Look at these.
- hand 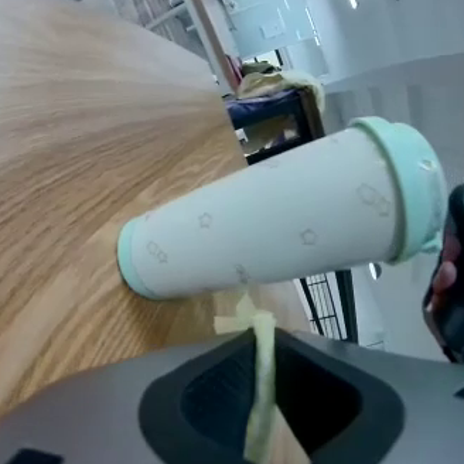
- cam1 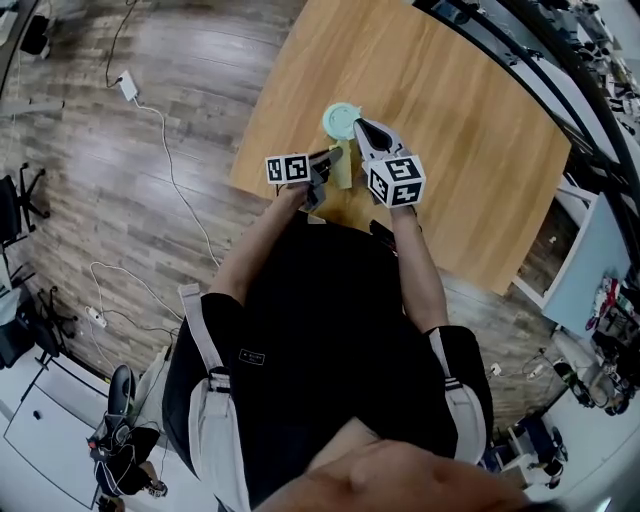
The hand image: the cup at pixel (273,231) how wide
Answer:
around 6.3 cm
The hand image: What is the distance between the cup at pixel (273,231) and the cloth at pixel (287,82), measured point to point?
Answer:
around 69.8 cm
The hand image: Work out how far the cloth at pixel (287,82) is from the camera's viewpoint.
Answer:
around 61.4 cm
